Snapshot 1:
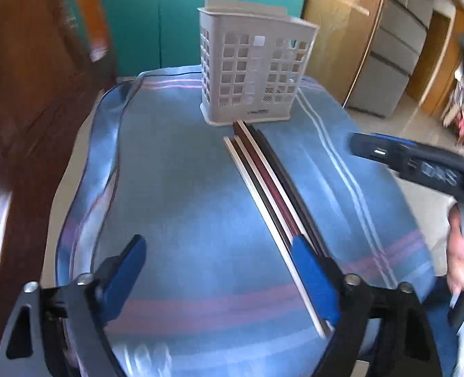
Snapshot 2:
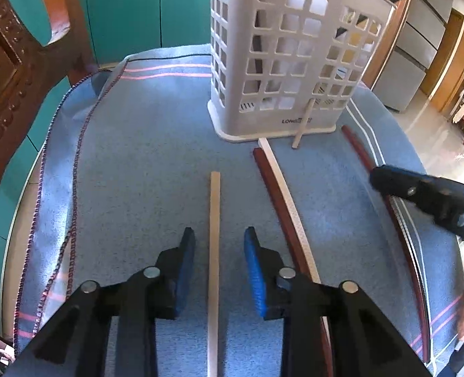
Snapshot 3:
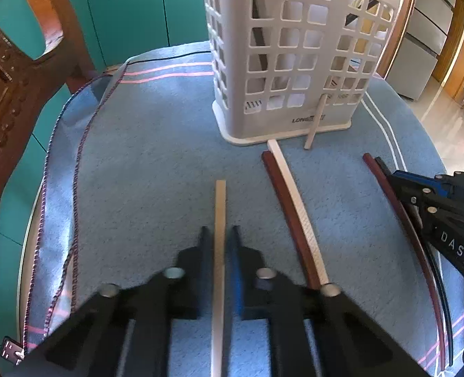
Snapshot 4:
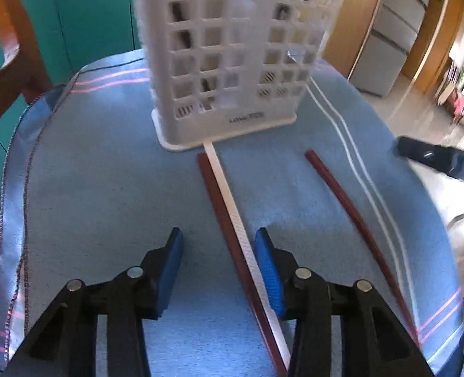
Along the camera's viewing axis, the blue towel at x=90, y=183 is 4.9 in out.
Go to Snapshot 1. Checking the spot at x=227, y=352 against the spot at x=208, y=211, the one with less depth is the spot at x=227, y=352.
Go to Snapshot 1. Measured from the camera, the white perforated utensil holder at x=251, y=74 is 8.3 in away.
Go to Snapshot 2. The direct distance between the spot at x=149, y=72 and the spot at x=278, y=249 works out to 8.6 in.
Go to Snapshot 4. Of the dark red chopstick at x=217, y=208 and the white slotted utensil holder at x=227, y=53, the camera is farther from the dark red chopstick.
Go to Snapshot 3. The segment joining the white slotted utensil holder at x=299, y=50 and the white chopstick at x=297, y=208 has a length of 3.9 in.
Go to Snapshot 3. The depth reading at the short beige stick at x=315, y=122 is 6.1 in.
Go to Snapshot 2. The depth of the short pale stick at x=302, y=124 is 6.9 in.
